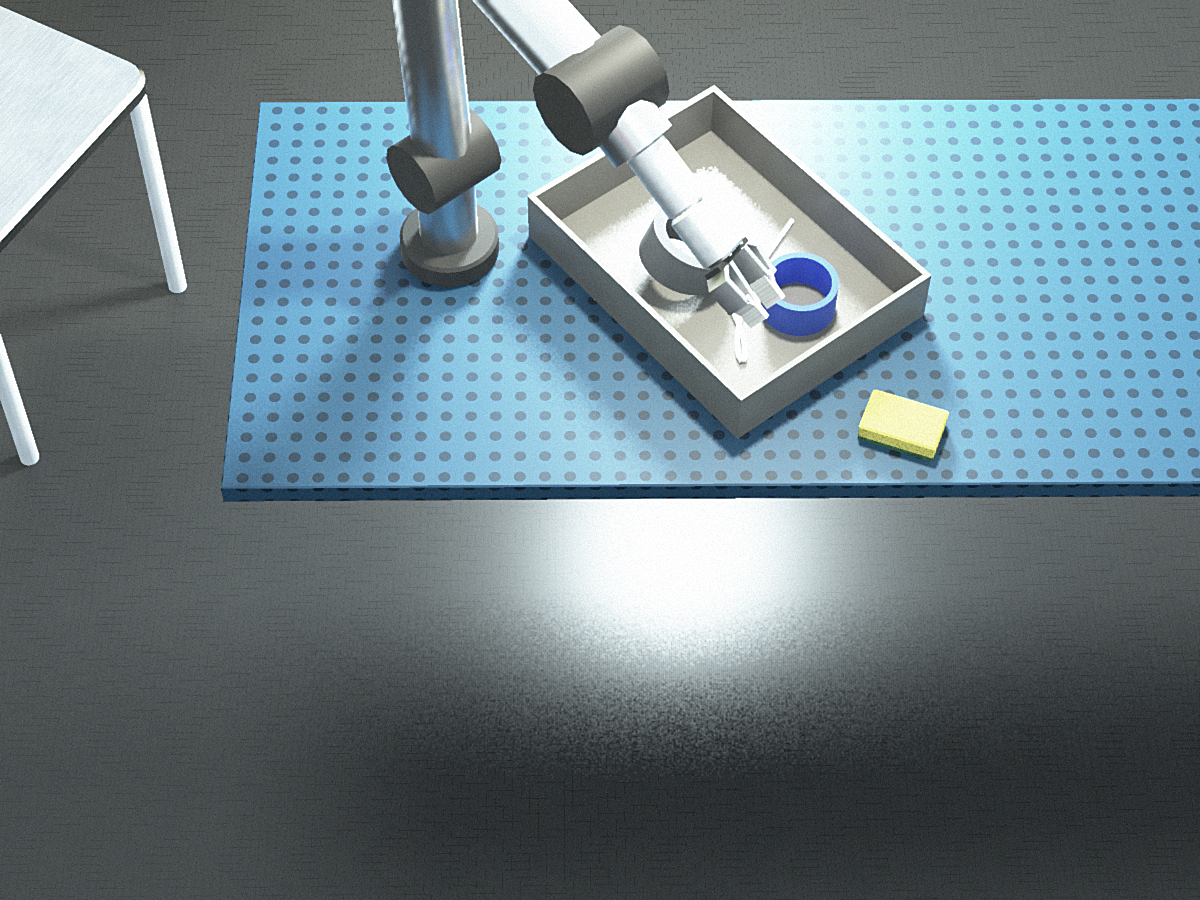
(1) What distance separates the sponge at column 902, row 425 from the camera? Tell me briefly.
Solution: 2.76 metres.
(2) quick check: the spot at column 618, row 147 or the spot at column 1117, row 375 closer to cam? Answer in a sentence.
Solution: That's the spot at column 618, row 147.
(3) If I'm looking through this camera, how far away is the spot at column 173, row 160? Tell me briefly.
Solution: 3.88 metres or so.
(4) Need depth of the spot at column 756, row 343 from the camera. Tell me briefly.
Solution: Around 2.86 metres.
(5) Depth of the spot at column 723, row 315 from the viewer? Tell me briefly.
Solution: Roughly 2.89 metres from the viewpoint.
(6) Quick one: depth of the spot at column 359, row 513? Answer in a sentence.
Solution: The depth is 3.48 metres.
